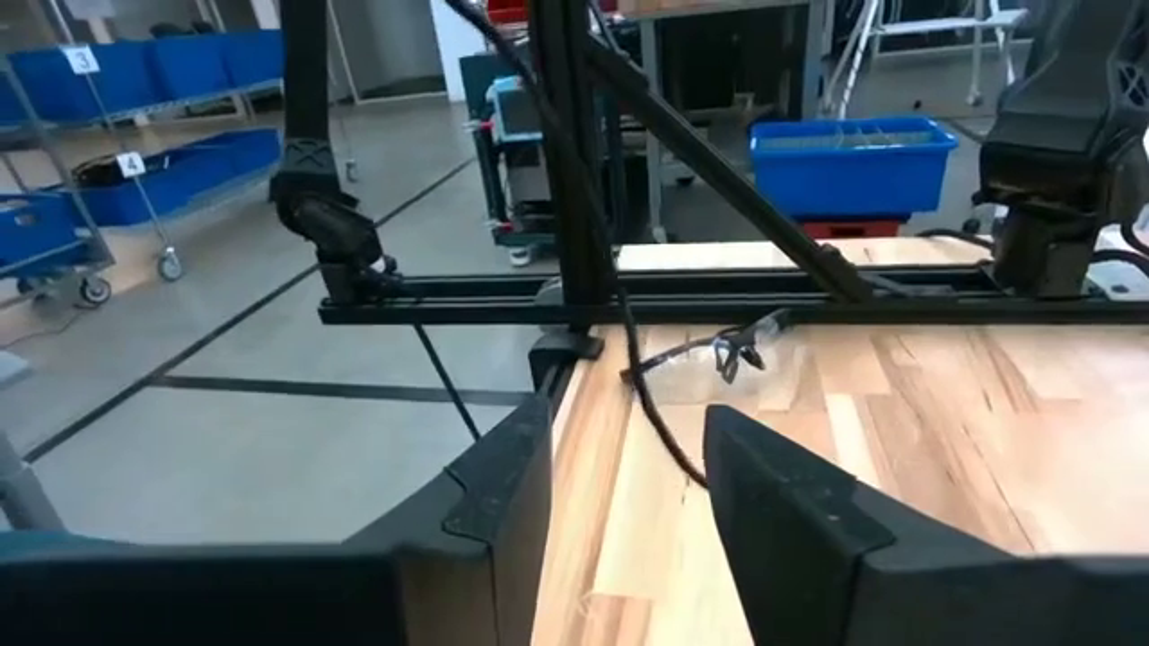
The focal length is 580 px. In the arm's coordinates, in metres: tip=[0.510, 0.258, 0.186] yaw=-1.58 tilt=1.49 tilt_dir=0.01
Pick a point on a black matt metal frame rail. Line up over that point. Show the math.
Black matt metal frame rail: at (720, 286)
Where the gripper would land: below the image
Offset right in the image ≈ 0.097 m
Offset up in the image ≈ 0.404 m
Image right, in the arm's axes = (cos(yaw), sin(yaw)) = (cos(-1.58), sin(-1.58)) = (-0.009, -1.000)
Image up, in the arm's axes = (-sin(yaw), cos(yaw)) = (1.000, -0.009)
Move = offset right * image right + offset up * image up = 0.097 * (-0.009, -1.000) + 0.404 * (1.000, -0.009) = (0.403, -0.101) m
New position = tip + move = (0.510, 0.258) + (0.403, -0.101) = (0.913, 0.157) m
Distance to move = sqrt(0.403^2 + (-0.101)^2) = 0.415 m
Lined up to begin with (within 0.02 m)? 0.415 >= 0.02, so no
